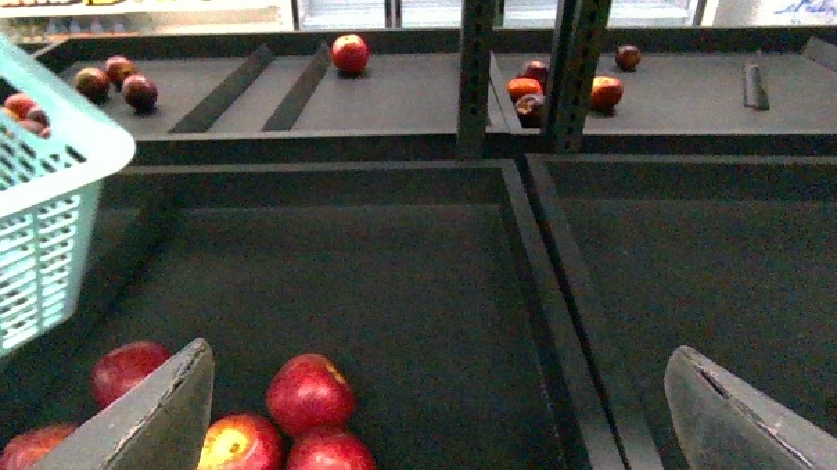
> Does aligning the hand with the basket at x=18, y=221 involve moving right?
Nope.
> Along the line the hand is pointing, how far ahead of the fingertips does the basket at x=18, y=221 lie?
26.7 centimetres.
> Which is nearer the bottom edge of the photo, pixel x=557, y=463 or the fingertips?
Pixel x=557, y=463.
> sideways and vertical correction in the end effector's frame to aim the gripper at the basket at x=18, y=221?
27.6 centimetres left, 11.4 centimetres down.
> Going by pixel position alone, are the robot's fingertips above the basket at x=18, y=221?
Nope.
